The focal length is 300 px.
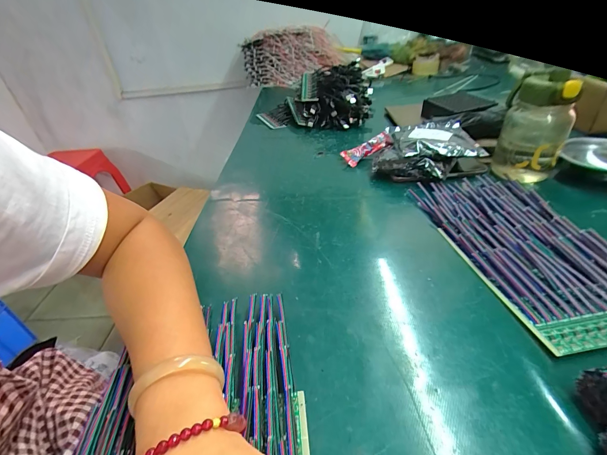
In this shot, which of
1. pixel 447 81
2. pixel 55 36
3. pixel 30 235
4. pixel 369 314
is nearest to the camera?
pixel 30 235

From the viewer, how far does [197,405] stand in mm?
183

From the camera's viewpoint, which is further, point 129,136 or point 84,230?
point 129,136

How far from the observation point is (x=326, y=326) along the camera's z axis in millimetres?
295

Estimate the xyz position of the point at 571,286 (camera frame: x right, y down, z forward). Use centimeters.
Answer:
(28.3, 6.3, 31.6)

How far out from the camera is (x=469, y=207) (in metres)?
0.430

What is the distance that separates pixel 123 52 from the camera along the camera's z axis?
124.7cm

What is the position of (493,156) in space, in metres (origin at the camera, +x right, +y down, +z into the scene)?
(0.345, -0.130, 0.546)

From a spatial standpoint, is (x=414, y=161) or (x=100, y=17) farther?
(x=100, y=17)

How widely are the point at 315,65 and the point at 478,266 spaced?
3.524 ft

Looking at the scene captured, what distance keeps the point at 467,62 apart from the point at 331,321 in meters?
1.303

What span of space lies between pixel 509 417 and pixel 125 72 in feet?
5.404

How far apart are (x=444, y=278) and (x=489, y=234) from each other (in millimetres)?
100

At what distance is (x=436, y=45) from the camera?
1241mm

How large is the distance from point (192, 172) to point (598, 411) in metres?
1.718

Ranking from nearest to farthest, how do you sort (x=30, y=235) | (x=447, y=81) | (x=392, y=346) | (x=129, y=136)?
(x=30, y=235) < (x=392, y=346) < (x=447, y=81) < (x=129, y=136)

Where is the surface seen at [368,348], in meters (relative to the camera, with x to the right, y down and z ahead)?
(0.059, 0.111, 0.275)

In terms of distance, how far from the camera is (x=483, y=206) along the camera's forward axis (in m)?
0.424

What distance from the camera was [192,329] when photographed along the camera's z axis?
23.8 centimetres

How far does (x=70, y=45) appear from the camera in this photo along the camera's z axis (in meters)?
1.285

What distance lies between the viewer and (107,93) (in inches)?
54.98

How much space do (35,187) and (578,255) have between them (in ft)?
1.732

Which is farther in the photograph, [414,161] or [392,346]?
[414,161]
